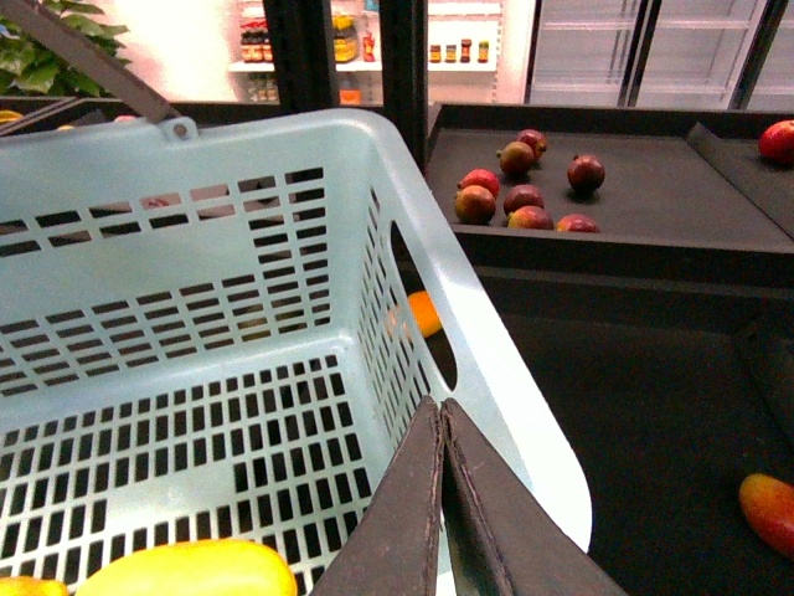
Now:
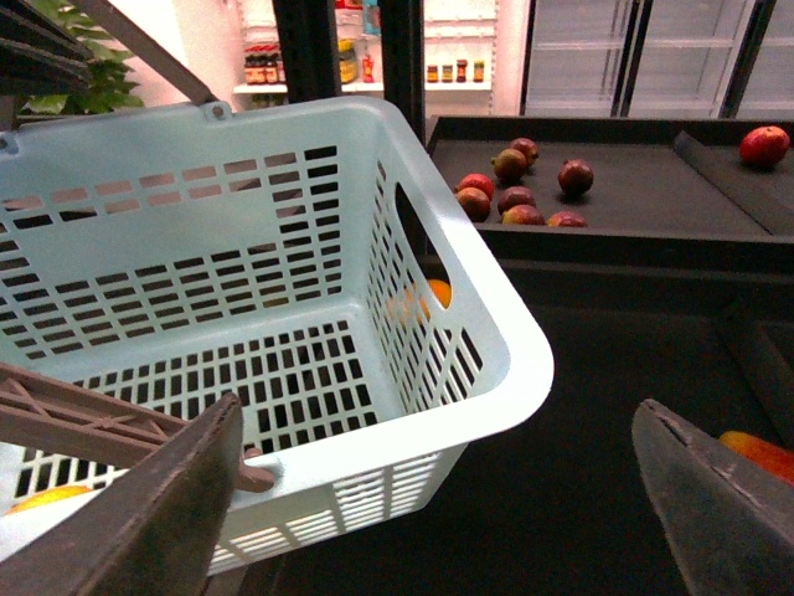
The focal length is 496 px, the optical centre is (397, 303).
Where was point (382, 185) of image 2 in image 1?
[376, 218]
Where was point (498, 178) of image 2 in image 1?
[503, 173]
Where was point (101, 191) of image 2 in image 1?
[44, 223]
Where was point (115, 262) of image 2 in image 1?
[67, 299]
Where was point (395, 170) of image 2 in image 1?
[391, 207]
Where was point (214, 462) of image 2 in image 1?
on the gripper
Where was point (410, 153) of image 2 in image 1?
[408, 188]
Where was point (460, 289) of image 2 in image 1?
[467, 375]
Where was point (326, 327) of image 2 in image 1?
[313, 363]
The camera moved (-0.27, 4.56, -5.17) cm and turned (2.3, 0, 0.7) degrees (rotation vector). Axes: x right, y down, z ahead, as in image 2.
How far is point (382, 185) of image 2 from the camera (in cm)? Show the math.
Match in image 1: (376, 218)
Lens distortion: small
With the camera's turn undone = (376, 218) rotated by (-2.3, 0, -0.7) degrees = (375, 239)
Shift in y = 239 - 185 = 54 px
Pixels from centre = 239 - 303 = -64 px
Depth = (focal length * move down - pixels from centre * move ahead) / shift = (496 * 4.56 - (-64) * (-5.17)) / 54 = (2261.76 - 330.88) / 54 = 1930.88 / 54 = 35.8 cm
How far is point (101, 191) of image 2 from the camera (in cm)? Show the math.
Match in image 1: (44, 223)
Lens distortion: small
With the camera's turn undone = (44, 223) rotated by (-2.3, 0, -0.7) degrees = (45, 248)
Shift in y = 248 - 191 = 57 px
Pixels from centre = 248 - 303 = -55 px
Depth = (focal length * move down - pixels from centre * move ahead) / shift = (496 * 4.56 - (-55) * (-5.17)) / 57 = (2261.76 - 284.35) / 57 = 1977.41 / 57 = 34.7 cm
